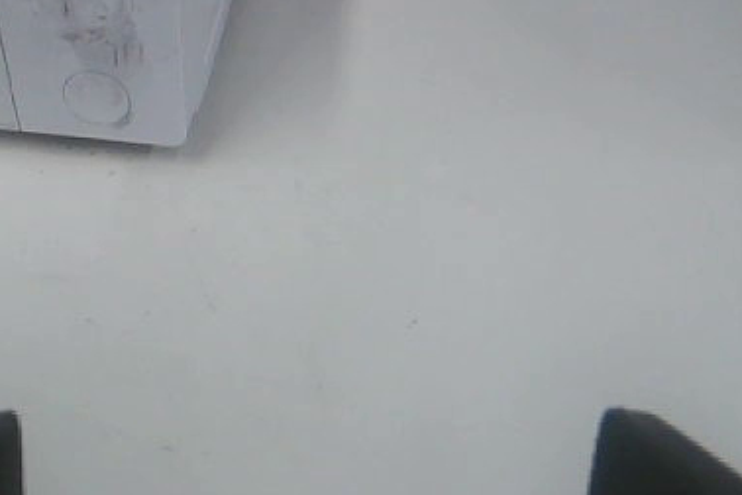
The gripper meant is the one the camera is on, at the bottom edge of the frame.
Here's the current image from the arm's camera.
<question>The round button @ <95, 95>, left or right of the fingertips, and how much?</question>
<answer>left 4.1 inches</answer>
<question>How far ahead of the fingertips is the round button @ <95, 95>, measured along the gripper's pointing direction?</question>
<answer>16.2 inches</answer>
